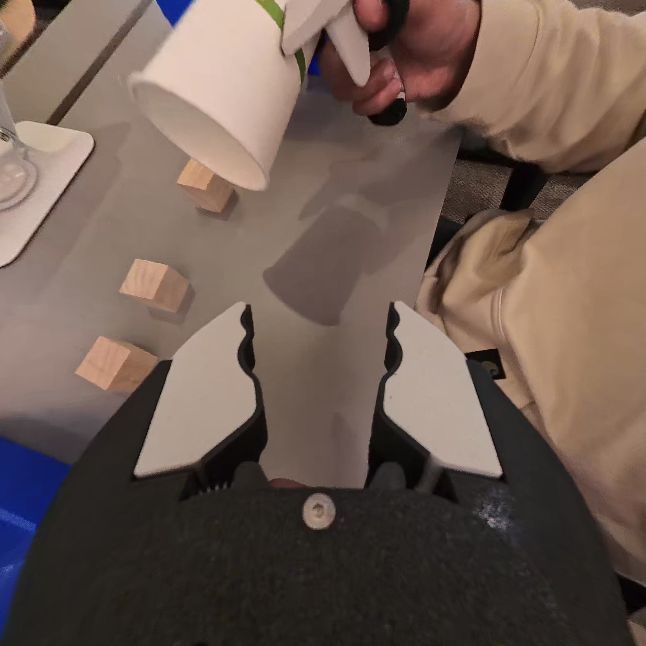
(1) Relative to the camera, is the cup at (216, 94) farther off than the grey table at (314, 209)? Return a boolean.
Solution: False
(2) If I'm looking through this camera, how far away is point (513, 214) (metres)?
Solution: I'd say 0.37 m.
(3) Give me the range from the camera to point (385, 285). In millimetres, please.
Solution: About 281 mm from the camera.
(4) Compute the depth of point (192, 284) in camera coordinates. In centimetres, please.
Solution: The camera is 31 cm from point (192, 284).
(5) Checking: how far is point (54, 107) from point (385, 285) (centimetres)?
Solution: About 59 cm.
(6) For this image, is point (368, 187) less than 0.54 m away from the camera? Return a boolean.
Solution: True
